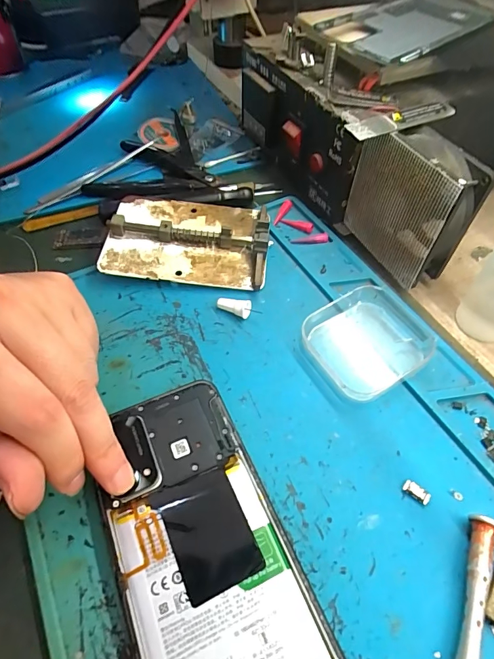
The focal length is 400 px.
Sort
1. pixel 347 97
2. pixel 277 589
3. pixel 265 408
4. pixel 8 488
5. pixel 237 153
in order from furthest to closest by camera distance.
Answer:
pixel 237 153, pixel 347 97, pixel 265 408, pixel 277 589, pixel 8 488

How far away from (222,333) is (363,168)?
0.146m

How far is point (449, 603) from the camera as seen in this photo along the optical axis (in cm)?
17.1

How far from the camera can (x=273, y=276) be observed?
292 mm

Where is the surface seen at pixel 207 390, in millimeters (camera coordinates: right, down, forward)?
(-22, 34, 225)

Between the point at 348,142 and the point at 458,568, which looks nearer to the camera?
the point at 458,568

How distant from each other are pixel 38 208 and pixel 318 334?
0.844 ft

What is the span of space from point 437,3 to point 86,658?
47.3 cm

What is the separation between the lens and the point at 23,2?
0.522 meters

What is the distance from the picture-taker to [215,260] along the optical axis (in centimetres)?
29.0

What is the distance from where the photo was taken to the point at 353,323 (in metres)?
0.256

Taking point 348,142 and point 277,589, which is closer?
point 277,589

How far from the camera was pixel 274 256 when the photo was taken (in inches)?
11.94

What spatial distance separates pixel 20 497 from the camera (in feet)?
0.473

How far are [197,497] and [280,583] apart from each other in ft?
0.168

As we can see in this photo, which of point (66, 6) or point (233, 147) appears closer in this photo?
point (233, 147)

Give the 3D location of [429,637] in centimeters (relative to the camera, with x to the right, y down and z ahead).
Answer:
(7.5, 12.7, 16.4)

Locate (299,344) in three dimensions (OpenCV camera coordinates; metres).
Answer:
(0.033, 0.010, 0.251)

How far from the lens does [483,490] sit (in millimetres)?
199

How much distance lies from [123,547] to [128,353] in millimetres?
111

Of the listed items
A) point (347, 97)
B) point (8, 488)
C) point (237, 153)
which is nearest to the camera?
point (8, 488)

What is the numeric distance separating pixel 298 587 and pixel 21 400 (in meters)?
0.136

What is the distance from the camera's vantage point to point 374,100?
256mm
